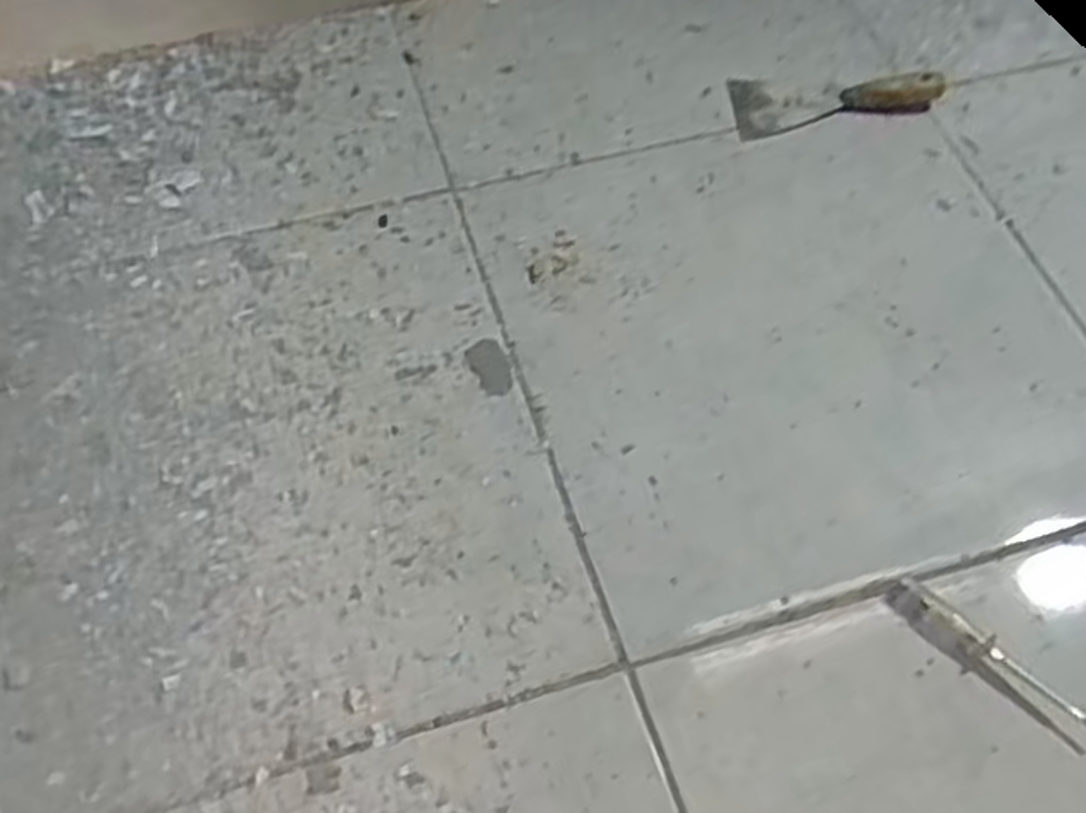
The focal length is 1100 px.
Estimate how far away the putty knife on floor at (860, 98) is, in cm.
90.0
